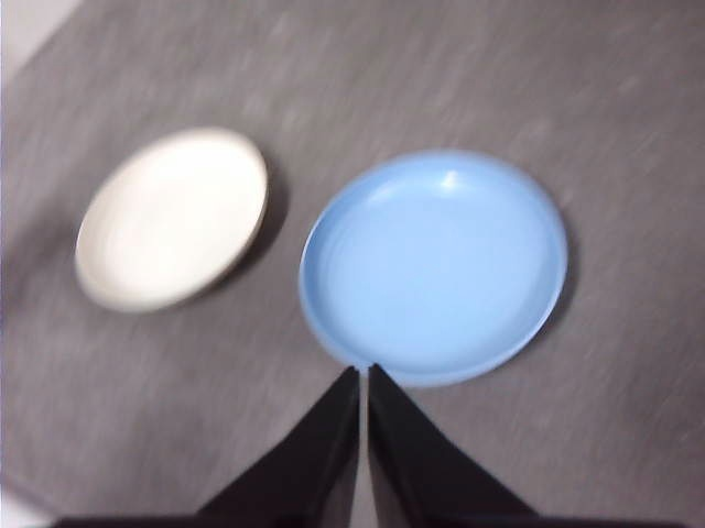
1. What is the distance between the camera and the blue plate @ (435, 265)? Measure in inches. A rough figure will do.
~15 inches
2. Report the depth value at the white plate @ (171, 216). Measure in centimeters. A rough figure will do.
~50 centimeters
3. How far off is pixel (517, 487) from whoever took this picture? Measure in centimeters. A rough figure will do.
~31 centimeters
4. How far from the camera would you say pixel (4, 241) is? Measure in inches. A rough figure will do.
~22 inches
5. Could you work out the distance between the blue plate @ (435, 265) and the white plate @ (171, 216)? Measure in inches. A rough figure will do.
~11 inches
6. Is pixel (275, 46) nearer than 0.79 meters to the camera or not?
yes
